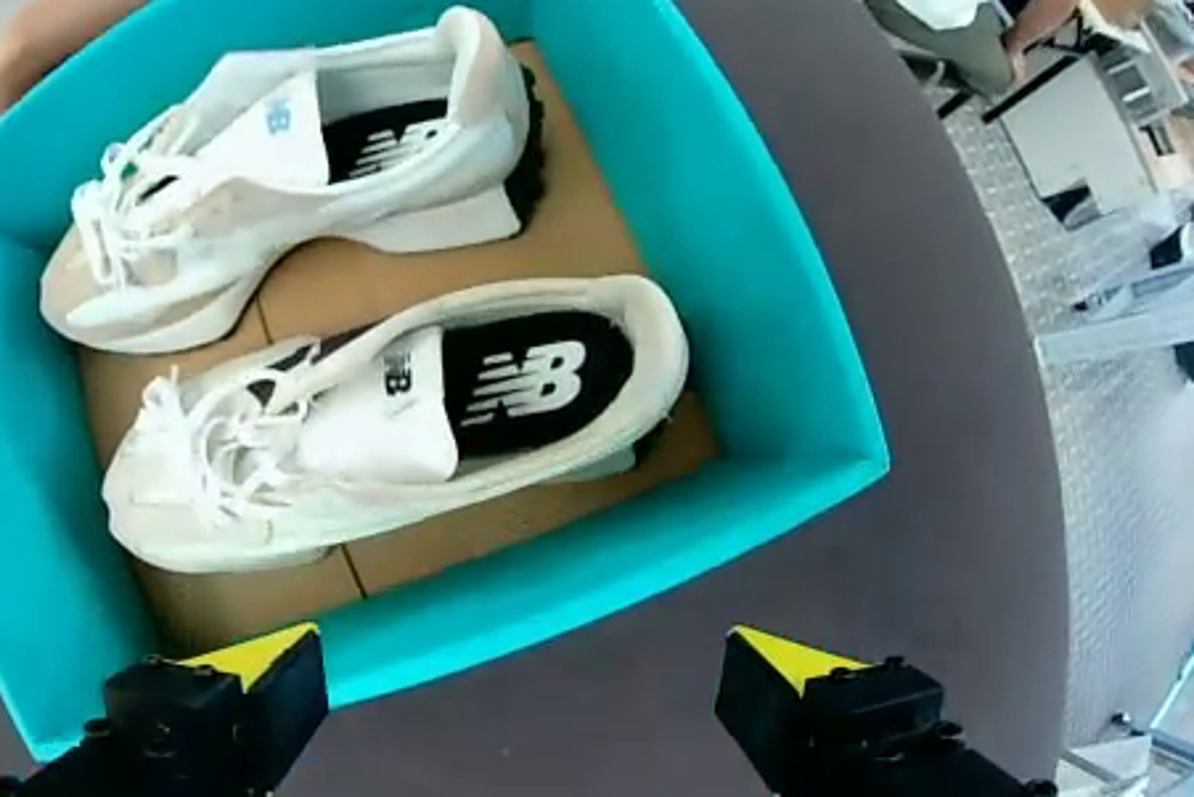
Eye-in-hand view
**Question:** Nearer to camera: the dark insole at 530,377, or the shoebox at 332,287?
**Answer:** dark insole

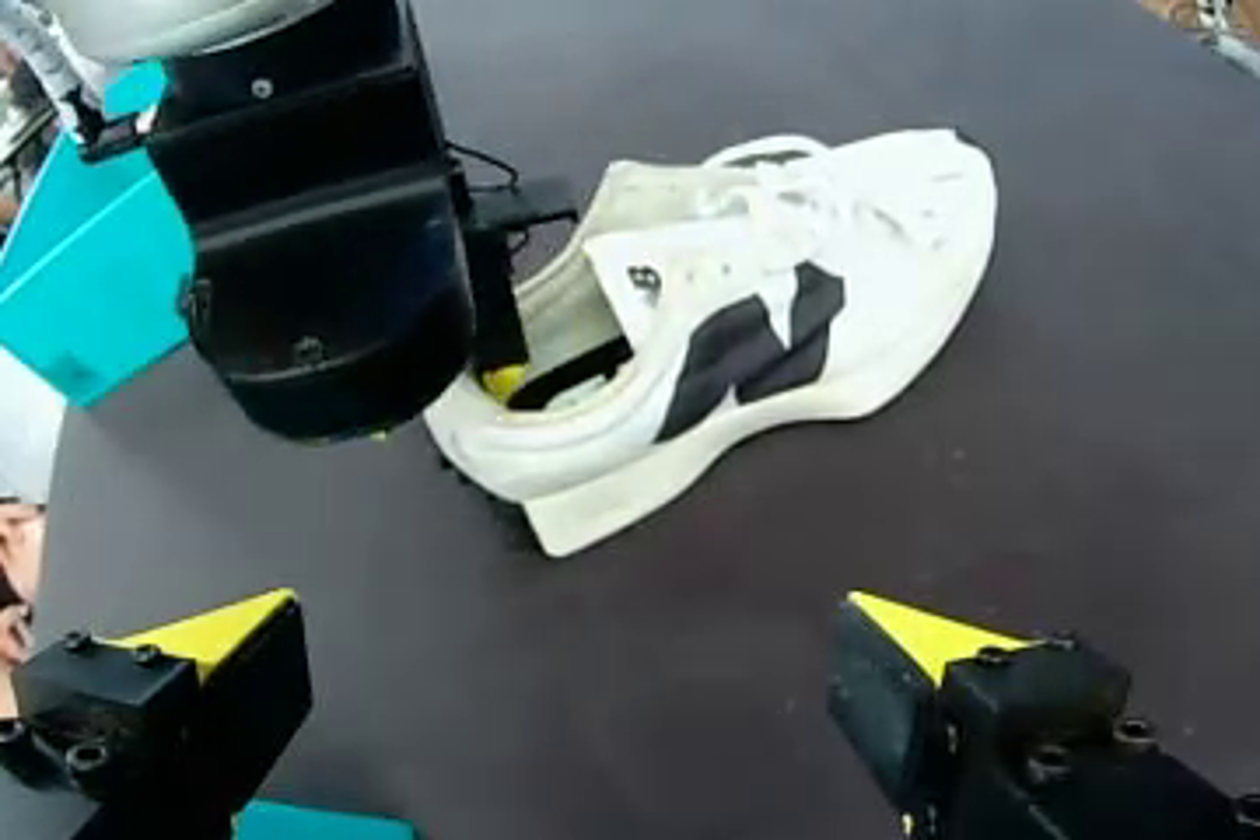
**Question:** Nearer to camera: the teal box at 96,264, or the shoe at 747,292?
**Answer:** shoe

